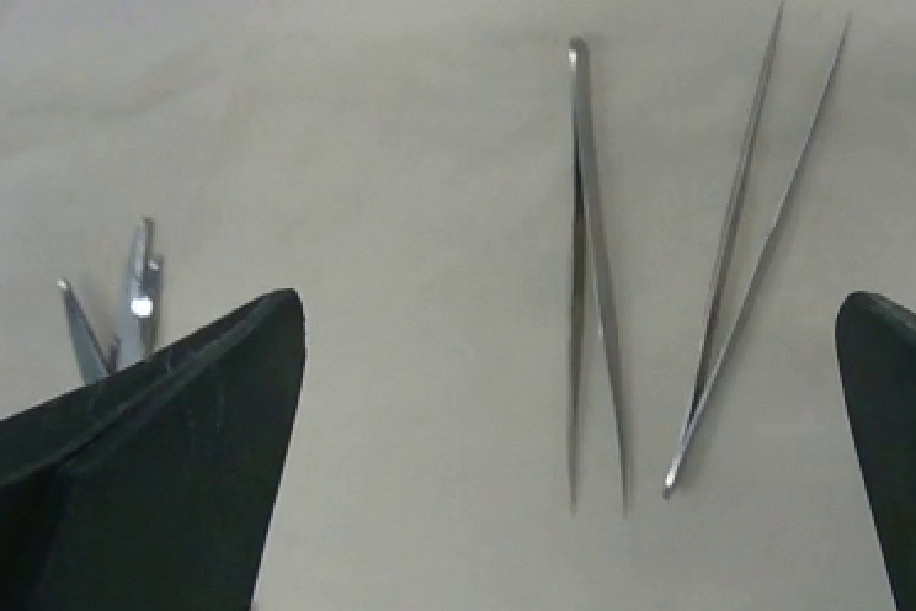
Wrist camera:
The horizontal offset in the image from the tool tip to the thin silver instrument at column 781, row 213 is 54 mm to the right.
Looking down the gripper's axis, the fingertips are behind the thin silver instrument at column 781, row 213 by 76 mm.
